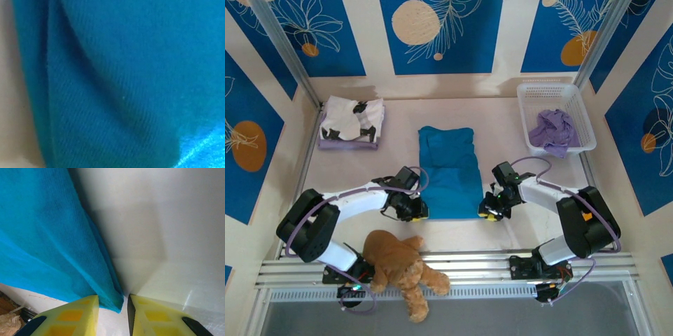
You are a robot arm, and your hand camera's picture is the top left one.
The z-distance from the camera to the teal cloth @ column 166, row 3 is 0.081 m.
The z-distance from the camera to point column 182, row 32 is 0.087 m.
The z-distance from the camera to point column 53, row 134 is 0.075 m.
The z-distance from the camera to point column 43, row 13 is 0.068 m.
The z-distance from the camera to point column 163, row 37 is 0.084 m.
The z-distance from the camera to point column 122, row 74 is 0.077 m.
